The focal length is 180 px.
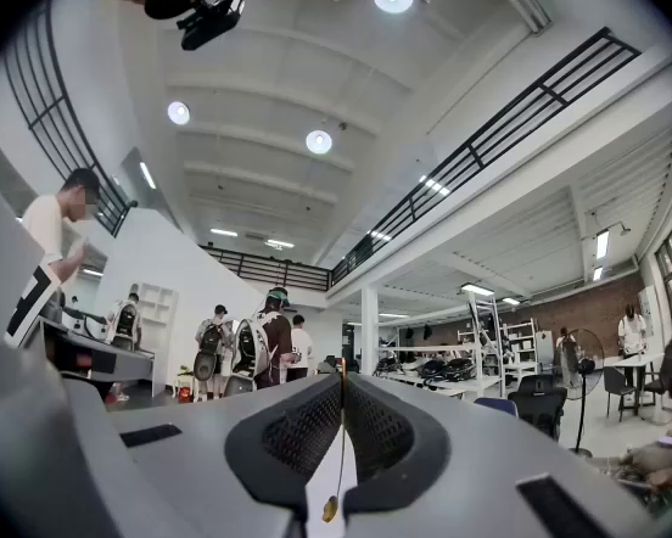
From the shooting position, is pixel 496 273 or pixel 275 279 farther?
pixel 275 279

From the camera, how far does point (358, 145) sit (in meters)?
6.069

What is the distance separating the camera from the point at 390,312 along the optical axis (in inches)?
309.44

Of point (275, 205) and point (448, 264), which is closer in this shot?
point (448, 264)

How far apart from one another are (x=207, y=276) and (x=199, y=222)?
819.5 cm

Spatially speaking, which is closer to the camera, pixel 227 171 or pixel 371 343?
pixel 371 343

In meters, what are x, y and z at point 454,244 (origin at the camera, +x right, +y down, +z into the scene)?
(1.848, -0.410, 2.568)

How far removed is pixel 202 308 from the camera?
4.133 meters

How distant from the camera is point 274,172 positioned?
24.143ft

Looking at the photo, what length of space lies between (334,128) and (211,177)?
5990 millimetres

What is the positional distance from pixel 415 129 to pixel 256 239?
34.522ft

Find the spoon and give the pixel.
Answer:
(332, 504)

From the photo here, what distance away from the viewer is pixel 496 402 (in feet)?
3.113

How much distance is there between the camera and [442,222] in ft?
8.619

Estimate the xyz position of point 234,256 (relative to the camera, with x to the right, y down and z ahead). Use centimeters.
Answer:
(-421.4, -56.4, 713.5)

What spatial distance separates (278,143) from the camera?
6100 mm

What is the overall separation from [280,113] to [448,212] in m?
6.270

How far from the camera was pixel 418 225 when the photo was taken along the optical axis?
2999mm
